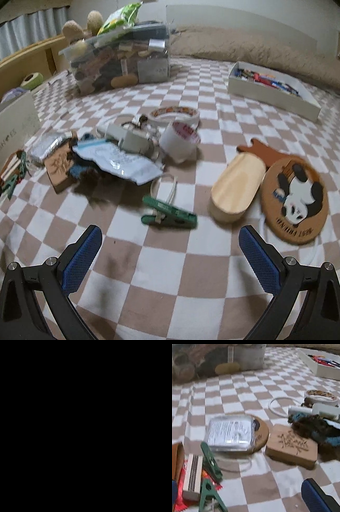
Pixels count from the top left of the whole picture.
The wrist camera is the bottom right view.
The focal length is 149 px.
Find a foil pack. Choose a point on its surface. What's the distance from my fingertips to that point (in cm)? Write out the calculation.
Where the fingertips would meet: pixel (237, 476), depth ≈ 13.1 cm
Foil pack: pixel (231, 431), depth ≈ 22.5 cm
Forward = object depth − fingertip depth = 22.5 − 13.1 = 9.4 cm
Right of the fingertips ≈ -1.0 cm
Down from the fingertips ≈ -4.4 cm
Total distance = √(forward² + right² + down²) = √(9.4² + (-1.0)² + (-4.4)²) = 10.4 cm
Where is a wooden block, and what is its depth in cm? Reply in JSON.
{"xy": [292, 448], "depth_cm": 19.4}
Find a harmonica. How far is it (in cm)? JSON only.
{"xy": [193, 476], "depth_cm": 15.6}
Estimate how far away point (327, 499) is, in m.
0.075
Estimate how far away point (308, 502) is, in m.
0.094
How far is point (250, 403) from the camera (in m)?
0.317
